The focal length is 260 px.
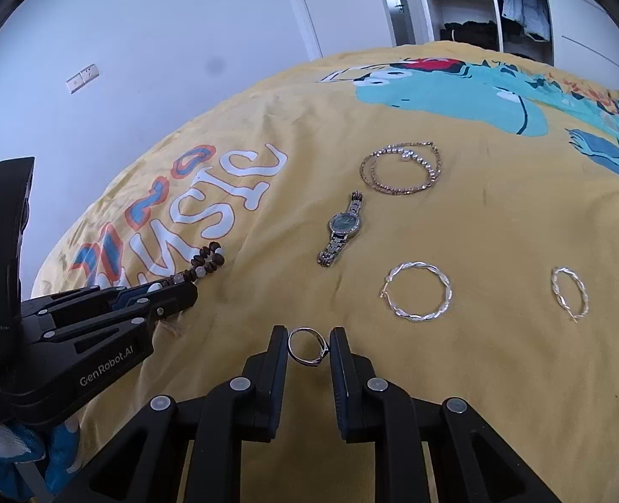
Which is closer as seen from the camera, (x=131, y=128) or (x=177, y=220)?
(x=177, y=220)

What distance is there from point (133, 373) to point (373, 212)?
21.2cm

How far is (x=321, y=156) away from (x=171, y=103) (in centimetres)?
135.9

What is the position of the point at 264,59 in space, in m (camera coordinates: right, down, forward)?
(-0.322, -1.397, 1.497)

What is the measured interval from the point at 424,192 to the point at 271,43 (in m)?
2.03

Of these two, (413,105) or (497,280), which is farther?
(413,105)

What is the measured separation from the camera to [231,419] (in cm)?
5.9

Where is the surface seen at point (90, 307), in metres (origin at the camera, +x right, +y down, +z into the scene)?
(-0.142, 0.033, 0.122)

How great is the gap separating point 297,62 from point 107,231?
213.1cm

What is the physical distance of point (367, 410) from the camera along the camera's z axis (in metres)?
0.07

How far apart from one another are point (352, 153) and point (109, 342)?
0.25m

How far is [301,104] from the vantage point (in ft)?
1.25

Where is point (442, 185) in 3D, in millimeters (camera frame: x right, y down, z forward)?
(105, -54, 184)

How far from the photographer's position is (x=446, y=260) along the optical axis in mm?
145

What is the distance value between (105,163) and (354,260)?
1358 millimetres

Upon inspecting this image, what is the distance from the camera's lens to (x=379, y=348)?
0.402 feet

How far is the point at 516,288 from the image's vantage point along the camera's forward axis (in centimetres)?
11.7

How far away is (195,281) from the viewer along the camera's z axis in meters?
0.19

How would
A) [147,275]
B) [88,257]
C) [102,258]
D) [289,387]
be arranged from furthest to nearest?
[88,257], [102,258], [147,275], [289,387]

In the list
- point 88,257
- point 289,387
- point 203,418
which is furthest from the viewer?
point 88,257

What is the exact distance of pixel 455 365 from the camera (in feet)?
0.34

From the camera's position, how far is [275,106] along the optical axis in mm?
410

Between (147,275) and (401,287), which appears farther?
(147,275)
